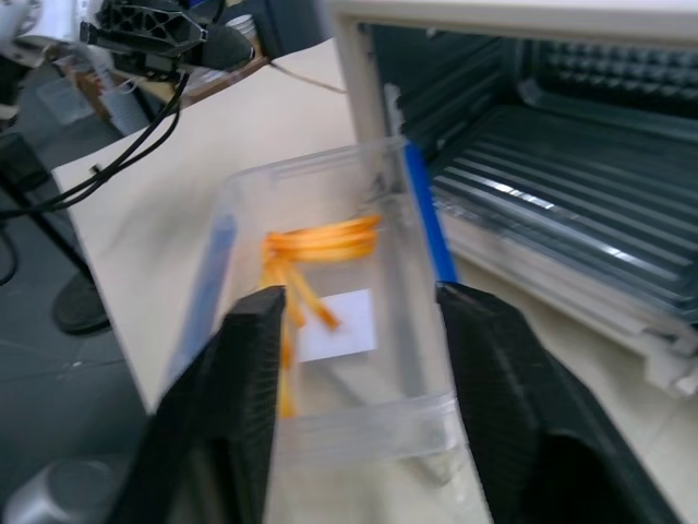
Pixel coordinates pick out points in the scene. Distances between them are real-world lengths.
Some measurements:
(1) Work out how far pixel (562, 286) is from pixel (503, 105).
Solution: About 209 millimeters, straight-line.
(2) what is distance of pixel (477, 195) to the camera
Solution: Somewhere near 318 millimeters.
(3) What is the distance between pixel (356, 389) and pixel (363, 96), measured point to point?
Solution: My estimate is 193 millimeters.
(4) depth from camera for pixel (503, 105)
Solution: About 387 millimeters from the camera.
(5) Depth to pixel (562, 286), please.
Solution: I'd say 248 millimeters.
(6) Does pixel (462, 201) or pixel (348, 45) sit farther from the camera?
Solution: Pixel (462, 201) is the more distant one.
